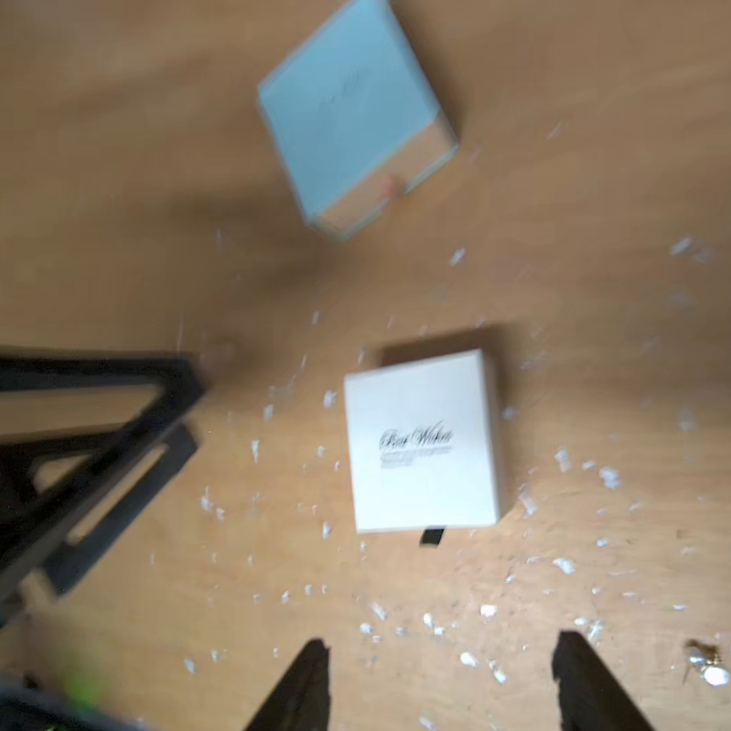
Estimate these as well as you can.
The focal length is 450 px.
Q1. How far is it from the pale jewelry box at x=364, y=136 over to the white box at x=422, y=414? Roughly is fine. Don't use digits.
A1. Fifteen centimetres

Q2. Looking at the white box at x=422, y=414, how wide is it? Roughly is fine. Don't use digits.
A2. Eight centimetres

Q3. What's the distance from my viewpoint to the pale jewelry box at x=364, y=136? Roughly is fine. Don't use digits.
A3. Twenty-six centimetres

